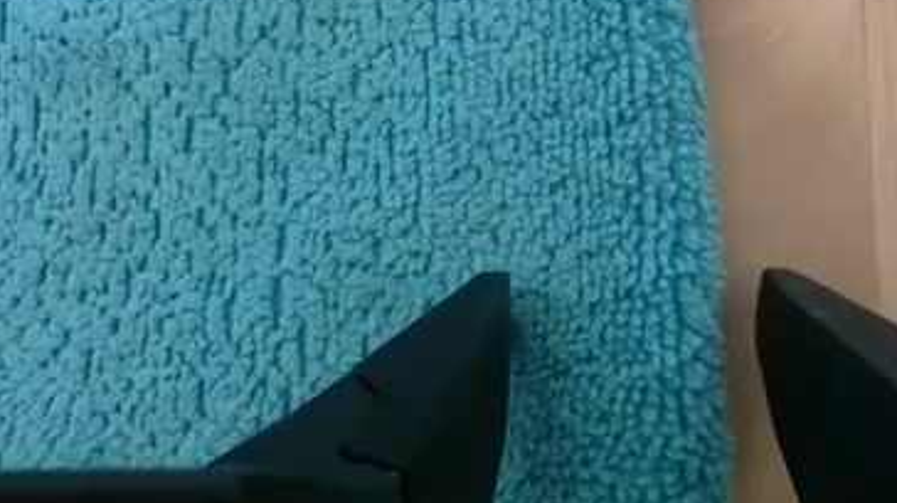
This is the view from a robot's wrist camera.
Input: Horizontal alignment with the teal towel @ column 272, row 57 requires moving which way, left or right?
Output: Going by the photo, left.
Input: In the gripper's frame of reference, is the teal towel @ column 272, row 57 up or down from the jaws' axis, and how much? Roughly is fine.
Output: The gripper should go 3 cm up.
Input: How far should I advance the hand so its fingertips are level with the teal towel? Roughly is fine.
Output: I'd say 4 cm.
